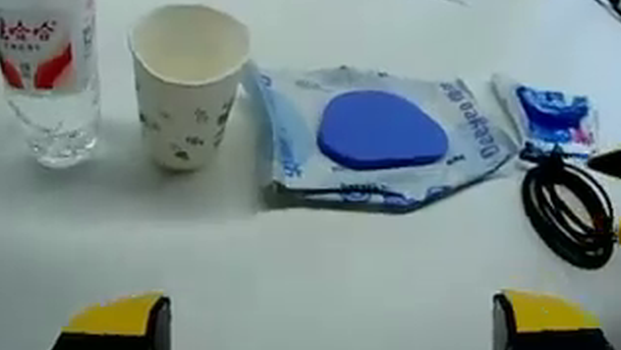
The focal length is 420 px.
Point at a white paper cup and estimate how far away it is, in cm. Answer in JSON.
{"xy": [191, 52], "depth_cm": 21.2}
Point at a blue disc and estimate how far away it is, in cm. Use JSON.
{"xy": [374, 130], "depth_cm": 30.2}
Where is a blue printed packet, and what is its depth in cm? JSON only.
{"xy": [301, 175], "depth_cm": 25.1}
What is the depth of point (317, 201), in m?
0.255
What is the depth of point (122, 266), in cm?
18.2
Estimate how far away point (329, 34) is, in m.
0.408
